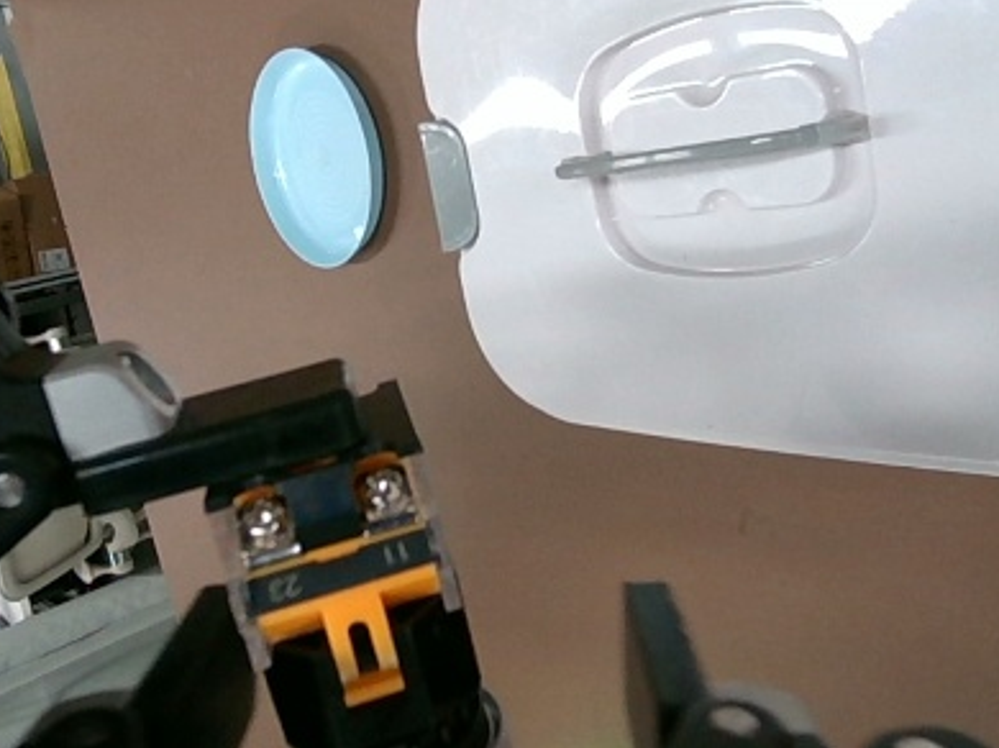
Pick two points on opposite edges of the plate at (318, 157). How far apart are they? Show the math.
True size ≈ 18.6 cm
Opposite edges: (290, 48), (343, 262)
Size in the image = √((343 - 290)² + (262 - 48)²) = 220 px
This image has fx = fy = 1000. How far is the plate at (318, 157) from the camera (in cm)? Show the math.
Distance = focal length · true size / size in the image = 1000 · 18.6 / 220 = 84.5 cm
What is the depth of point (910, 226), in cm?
32.6
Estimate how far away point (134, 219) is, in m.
1.192
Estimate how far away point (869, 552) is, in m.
0.538
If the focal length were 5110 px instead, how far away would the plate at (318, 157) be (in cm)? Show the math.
Distance = focal length · true size / size in the image = 5110 · 18.6 / 220 = 432.0 cm
